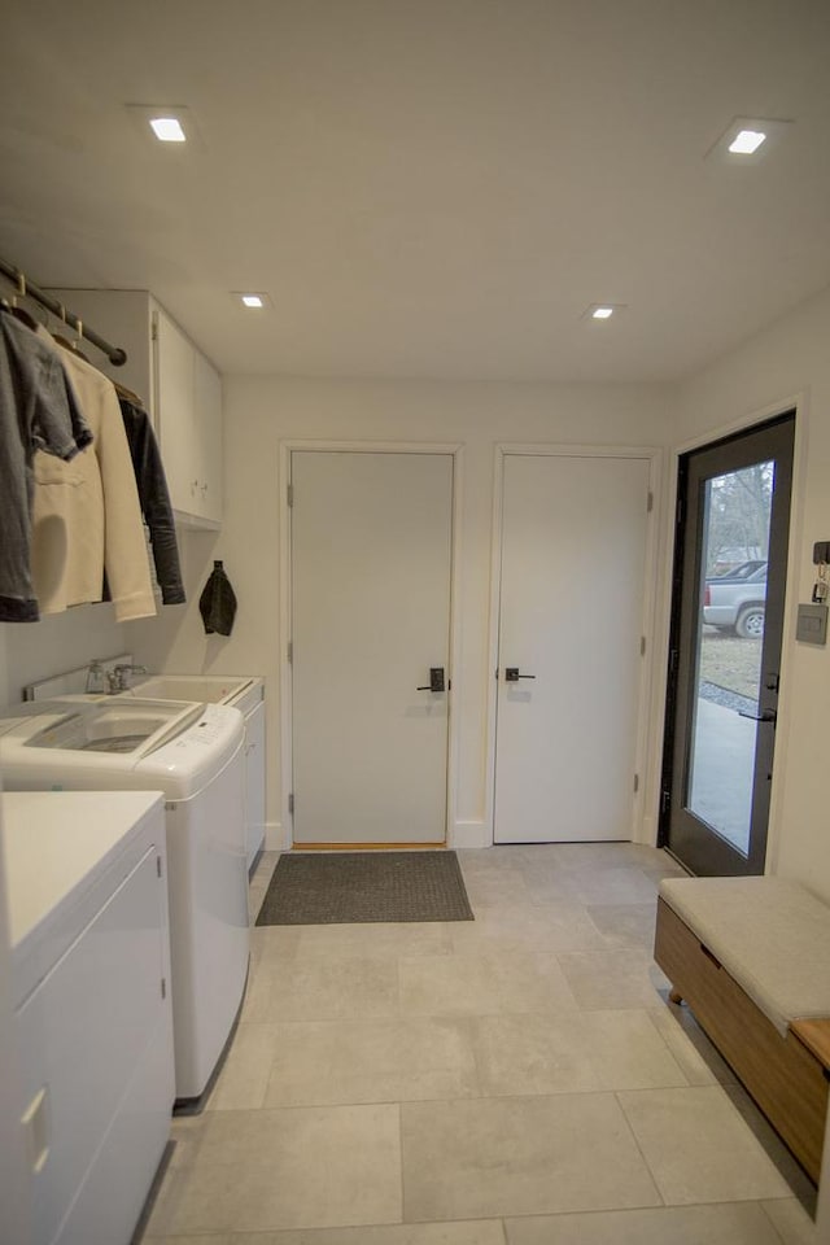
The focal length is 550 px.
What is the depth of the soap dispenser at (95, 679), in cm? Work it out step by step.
Opposite edges: (95, 659), (95, 695)
True size ≈ 15.4 cm
Apparent size = 695 - 659 = 36 px
Distance from the camera = focal length · true size / apparent size = 550 · 15.4 / 36 = 235.3 cm
